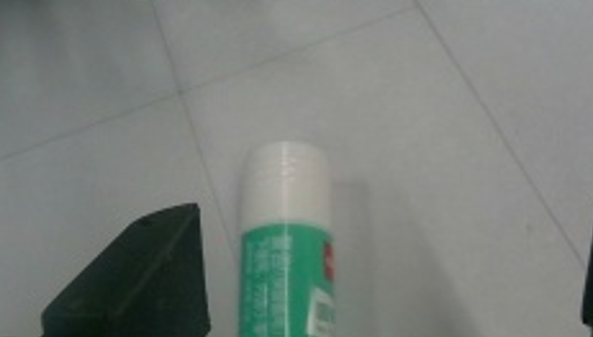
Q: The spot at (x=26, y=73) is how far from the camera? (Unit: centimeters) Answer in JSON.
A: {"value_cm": 21.6}
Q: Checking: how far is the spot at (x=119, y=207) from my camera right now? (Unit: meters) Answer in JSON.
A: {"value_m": 0.183}
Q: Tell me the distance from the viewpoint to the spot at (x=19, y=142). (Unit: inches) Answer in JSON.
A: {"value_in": 7.9}
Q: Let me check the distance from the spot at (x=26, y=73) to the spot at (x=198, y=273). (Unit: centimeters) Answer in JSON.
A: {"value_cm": 15.4}
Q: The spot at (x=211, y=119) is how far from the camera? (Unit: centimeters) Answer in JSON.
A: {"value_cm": 19.4}
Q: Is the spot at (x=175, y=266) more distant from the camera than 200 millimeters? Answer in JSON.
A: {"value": false}
